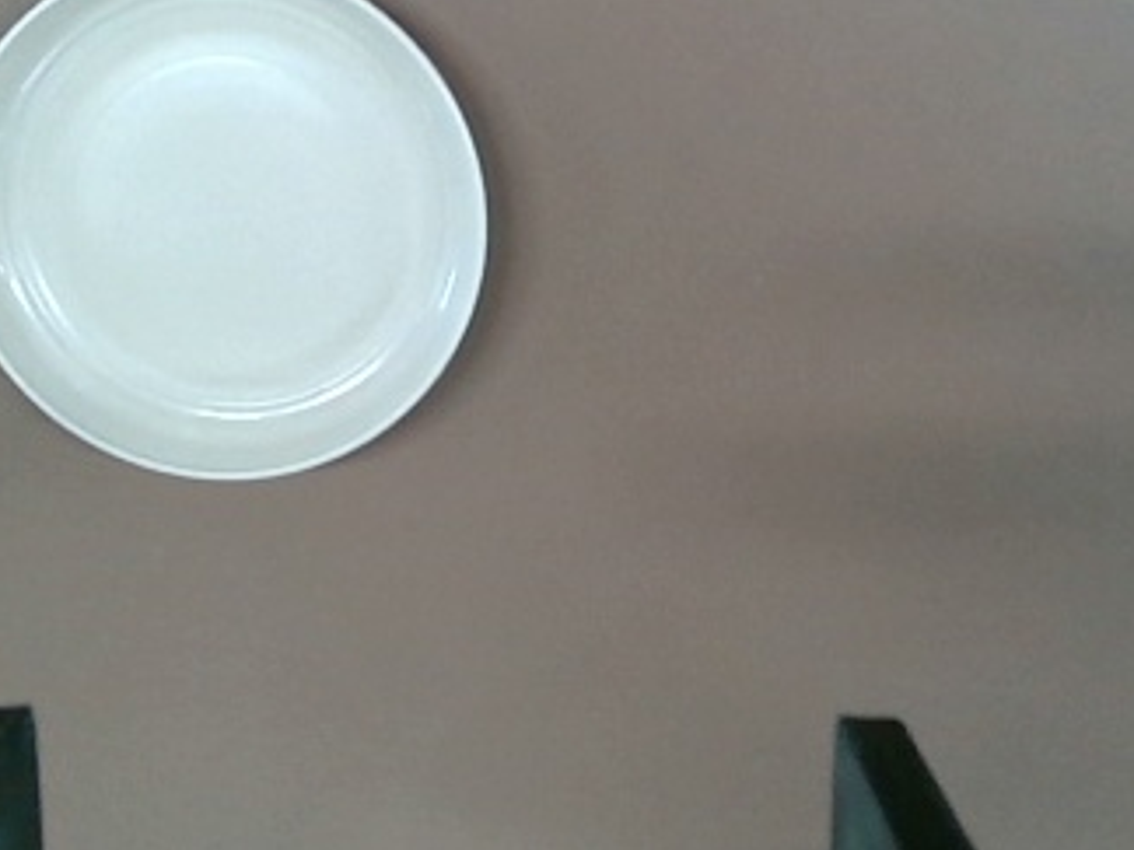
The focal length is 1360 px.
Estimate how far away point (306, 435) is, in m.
0.525
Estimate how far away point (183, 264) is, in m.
0.519
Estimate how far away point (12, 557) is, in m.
0.553
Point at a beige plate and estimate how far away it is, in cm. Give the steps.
Pixel: (218, 215)
Opposite edges: (21, 20), (410, 408)
Apparent size = sqrt((410 - 21)**2 + (408 - 20)**2) = 549 px
Physical size ~ 19.9 cm
Depth = focal length * physical size / apparent size = 1360 * 19.9 / 549 = 49.3 cm
